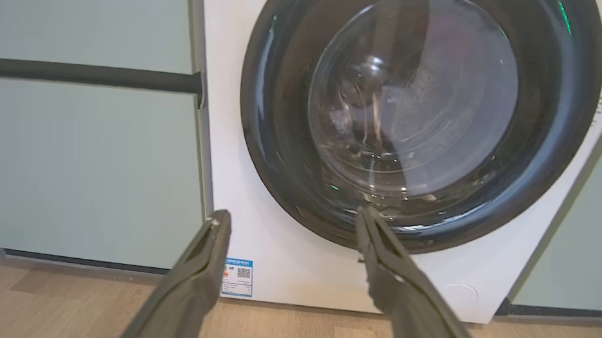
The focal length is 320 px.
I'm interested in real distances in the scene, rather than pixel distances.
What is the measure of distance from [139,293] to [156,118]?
45.0 centimetres

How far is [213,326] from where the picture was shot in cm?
65.6

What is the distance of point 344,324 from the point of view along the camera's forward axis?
68.3cm

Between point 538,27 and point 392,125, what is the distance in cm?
22.4

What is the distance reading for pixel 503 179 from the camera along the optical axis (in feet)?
1.588

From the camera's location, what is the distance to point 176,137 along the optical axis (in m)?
0.520

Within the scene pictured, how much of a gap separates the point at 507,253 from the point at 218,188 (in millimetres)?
552

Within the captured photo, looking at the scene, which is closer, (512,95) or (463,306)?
(512,95)

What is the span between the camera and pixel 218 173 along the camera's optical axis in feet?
1.759

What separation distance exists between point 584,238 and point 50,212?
1046 millimetres

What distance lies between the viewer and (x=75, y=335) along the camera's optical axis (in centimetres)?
61.5

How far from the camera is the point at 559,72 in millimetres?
412

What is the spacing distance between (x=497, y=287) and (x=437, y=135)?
0.369 meters

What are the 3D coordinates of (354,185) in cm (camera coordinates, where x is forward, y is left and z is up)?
(53.8, -9.2, -2.8)

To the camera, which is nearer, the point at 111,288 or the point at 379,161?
the point at 379,161

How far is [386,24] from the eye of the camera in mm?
434

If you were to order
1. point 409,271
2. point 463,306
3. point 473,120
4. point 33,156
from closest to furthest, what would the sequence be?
point 409,271 → point 473,120 → point 33,156 → point 463,306

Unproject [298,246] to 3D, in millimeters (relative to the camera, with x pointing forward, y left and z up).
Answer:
(601, 4, -150)

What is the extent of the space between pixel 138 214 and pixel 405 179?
49.8cm

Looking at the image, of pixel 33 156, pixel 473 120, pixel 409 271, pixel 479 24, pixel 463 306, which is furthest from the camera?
pixel 463 306

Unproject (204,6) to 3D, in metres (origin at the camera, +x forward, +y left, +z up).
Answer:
(0.417, 0.126, 0.213)

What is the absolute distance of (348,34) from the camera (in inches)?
17.14
